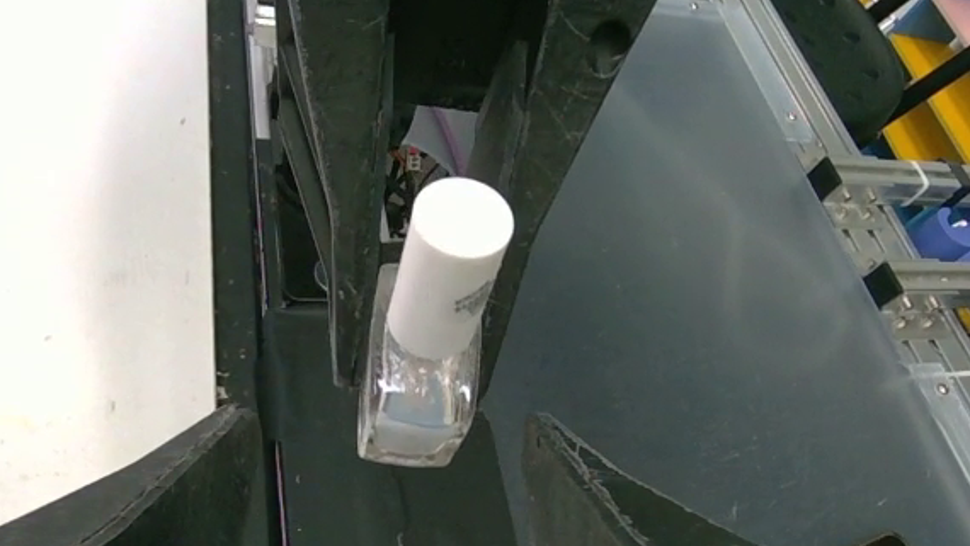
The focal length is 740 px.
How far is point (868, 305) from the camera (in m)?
0.624
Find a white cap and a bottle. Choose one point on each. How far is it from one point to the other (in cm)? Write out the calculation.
White cap: at (462, 221), depth ≈ 10.8 cm
Bottle: at (433, 290), depth ≈ 11.4 cm
Gap across the image ≈ 1.0 cm
Depth gap = 11.4 - 10.8 = 0.6 cm
Total distance = sqrt(gap across the image^2 + depth gap^2) = sqrt(1.0^2 + 0.6^2) = 1.2 cm
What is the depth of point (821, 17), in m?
0.989
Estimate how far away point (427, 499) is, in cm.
43.2
